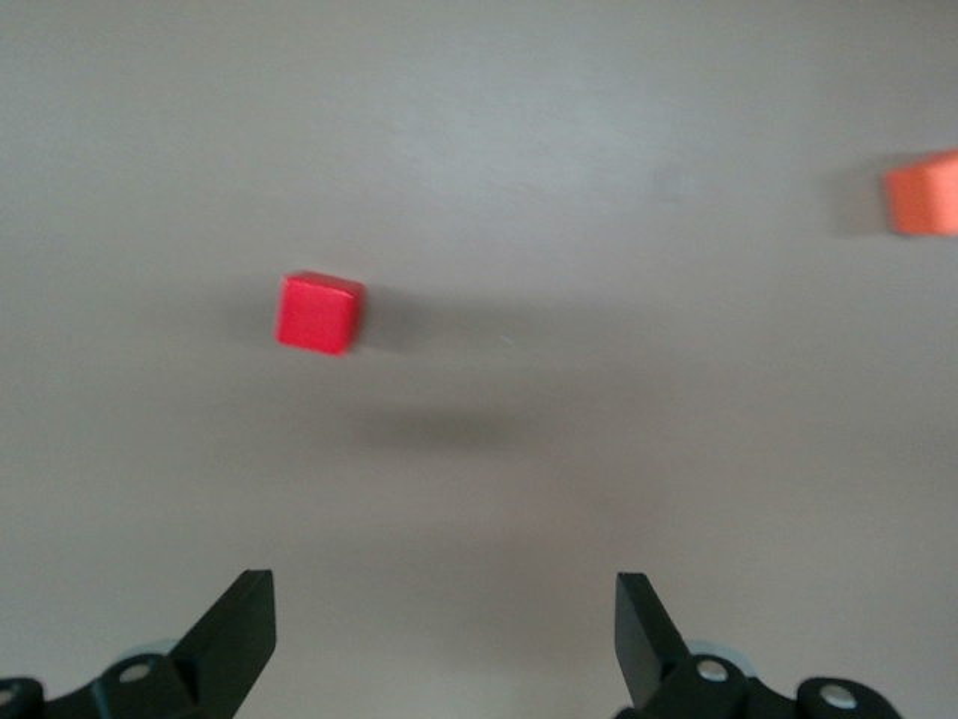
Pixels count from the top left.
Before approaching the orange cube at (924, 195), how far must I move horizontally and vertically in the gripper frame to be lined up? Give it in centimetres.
right by 32.3 centimetres, up by 16.1 centimetres
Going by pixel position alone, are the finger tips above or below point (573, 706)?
above
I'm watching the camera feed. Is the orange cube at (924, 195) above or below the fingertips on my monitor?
above
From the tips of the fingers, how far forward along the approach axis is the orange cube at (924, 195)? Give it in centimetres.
26.0 centimetres
